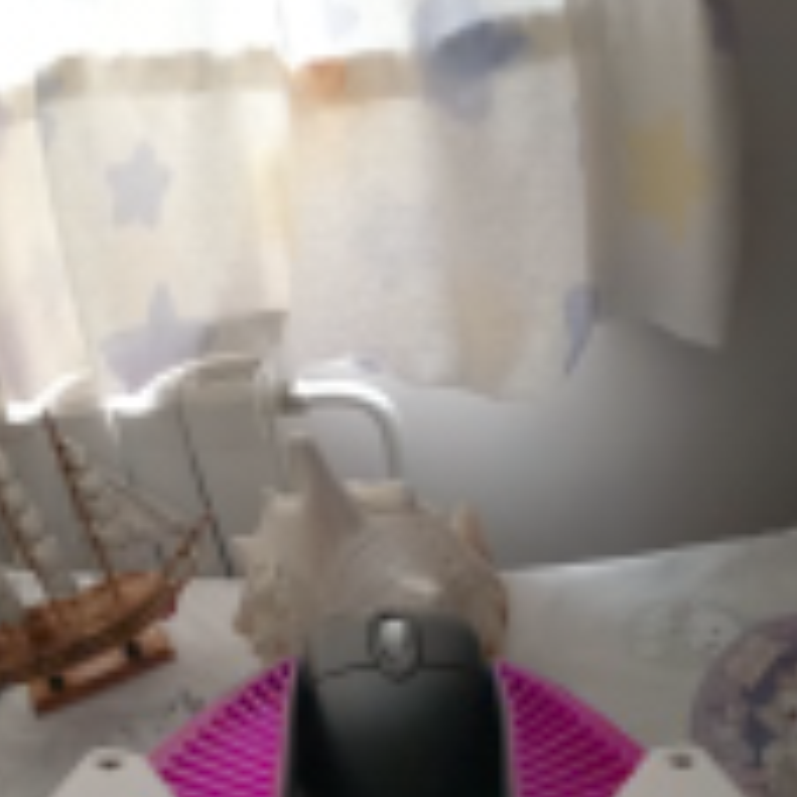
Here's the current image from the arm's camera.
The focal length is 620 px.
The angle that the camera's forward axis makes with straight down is 63°.
